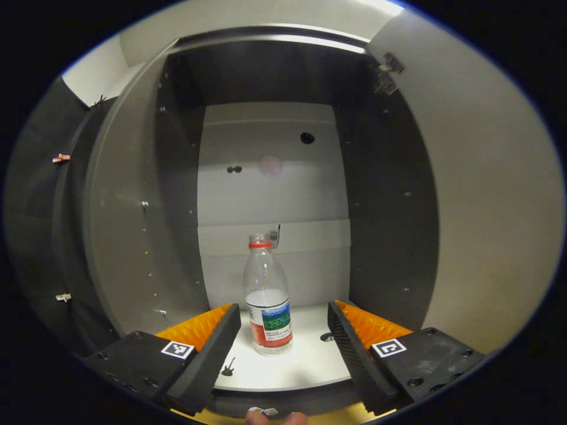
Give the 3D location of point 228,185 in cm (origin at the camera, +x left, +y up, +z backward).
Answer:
(12.8, 7.2, -41.9)

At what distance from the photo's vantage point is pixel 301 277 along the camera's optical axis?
0.420 metres

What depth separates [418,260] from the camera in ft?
0.638

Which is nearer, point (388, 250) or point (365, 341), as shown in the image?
point (365, 341)

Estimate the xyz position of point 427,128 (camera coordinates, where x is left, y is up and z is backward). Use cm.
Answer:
(-17.3, 11.6, -15.6)

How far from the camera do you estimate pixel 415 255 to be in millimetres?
201

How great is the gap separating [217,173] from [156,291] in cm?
31.9

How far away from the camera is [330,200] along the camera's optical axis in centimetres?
44.8

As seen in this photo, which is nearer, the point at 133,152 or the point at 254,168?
the point at 133,152

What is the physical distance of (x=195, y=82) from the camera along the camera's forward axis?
0.288m

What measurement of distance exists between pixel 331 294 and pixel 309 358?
0.239 m

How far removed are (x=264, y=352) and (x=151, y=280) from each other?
0.214 meters

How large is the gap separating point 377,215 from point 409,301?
17.9 centimetres

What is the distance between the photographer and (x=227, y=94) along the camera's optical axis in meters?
0.375

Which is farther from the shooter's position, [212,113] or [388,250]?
[212,113]

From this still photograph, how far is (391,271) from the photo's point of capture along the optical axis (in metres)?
0.255

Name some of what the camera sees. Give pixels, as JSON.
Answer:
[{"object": "white shelf", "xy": [313, 363]}]

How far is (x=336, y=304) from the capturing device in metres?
0.133
